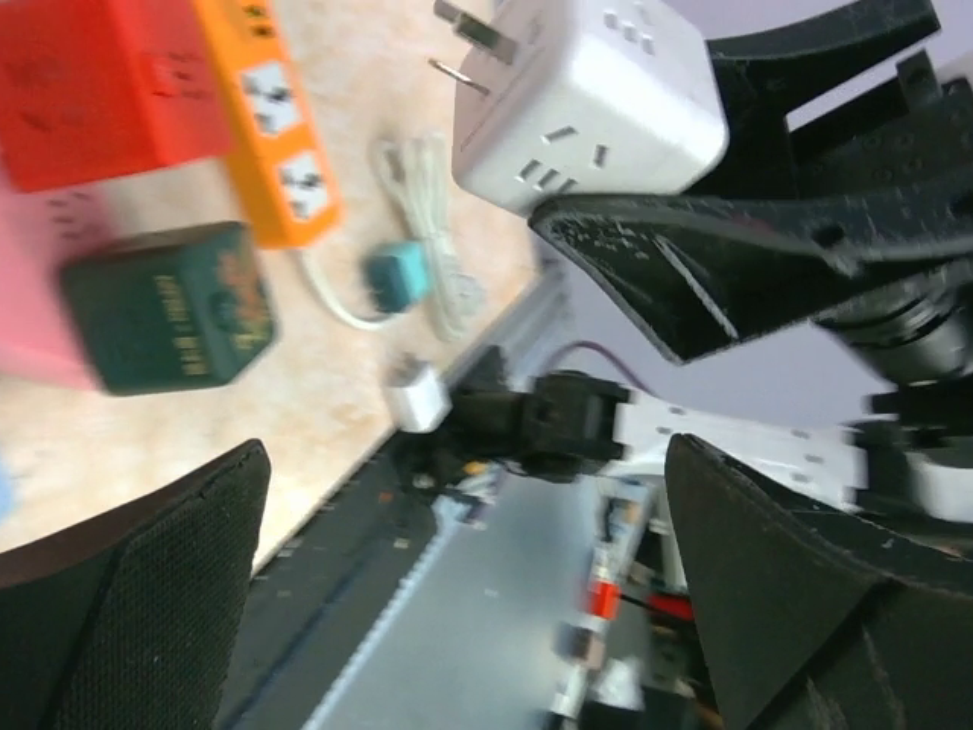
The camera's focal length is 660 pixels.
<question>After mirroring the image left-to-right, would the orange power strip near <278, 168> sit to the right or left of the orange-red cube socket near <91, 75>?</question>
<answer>Left</answer>
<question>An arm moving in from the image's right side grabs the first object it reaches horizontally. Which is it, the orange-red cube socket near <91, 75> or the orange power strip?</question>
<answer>The orange power strip</answer>
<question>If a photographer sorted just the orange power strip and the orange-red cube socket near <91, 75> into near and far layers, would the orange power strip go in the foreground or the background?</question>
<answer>The background</answer>
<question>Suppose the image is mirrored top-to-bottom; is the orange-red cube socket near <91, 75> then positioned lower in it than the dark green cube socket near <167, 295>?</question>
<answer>Yes</answer>
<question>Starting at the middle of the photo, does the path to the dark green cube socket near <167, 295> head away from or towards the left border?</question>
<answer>Towards</answer>
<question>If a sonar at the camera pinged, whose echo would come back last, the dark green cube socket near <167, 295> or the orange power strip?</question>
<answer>The orange power strip</answer>
